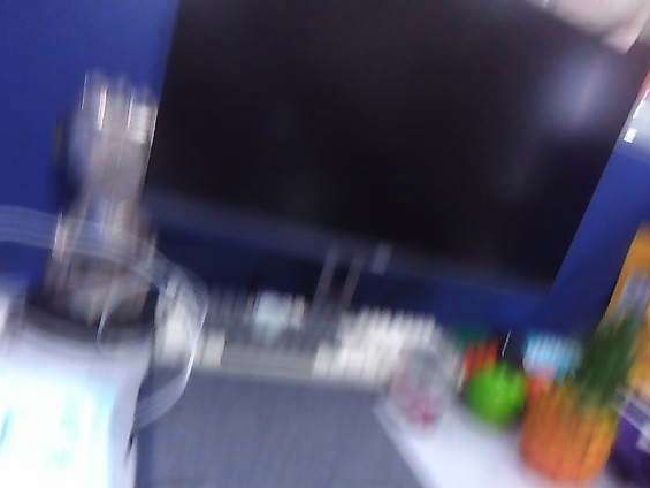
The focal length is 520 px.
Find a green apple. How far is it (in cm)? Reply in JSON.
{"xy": [496, 388], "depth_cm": 71.0}
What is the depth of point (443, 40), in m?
0.608
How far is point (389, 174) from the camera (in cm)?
64.9
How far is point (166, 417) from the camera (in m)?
0.491
